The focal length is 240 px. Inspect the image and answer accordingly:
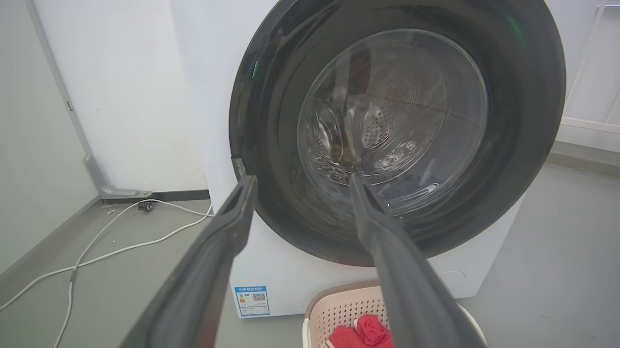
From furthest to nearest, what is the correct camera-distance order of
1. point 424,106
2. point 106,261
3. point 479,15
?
point 106,261 > point 424,106 > point 479,15

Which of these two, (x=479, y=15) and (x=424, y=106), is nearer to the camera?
(x=479, y=15)

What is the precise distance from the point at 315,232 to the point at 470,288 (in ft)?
1.594

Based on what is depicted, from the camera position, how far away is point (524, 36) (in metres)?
0.294

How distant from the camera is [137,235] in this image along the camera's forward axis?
3.097 ft

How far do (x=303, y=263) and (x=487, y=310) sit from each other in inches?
20.55

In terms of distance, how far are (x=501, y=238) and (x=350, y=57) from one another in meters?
0.529

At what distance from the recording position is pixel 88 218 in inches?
40.44

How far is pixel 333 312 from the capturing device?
1.759ft

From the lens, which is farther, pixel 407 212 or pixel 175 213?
pixel 175 213

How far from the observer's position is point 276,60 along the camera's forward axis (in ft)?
1.008

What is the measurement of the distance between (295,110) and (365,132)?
0.496 ft

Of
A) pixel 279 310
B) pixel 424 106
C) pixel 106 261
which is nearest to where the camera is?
pixel 424 106

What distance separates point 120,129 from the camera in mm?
956

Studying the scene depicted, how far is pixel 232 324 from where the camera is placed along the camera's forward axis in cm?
60.3

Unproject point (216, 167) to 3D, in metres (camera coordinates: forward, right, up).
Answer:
(0.392, -0.151, -0.001)

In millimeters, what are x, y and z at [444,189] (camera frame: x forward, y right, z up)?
(437, 255, -41)

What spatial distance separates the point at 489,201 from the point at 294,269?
40.1 centimetres

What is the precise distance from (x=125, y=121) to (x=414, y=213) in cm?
109.5

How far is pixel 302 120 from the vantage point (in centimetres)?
37.1

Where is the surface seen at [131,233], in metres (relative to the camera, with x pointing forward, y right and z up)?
(0.956, -0.725, -0.271)

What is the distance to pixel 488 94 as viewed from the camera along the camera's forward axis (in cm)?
35.2

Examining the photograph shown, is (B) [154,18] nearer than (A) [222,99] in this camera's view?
No
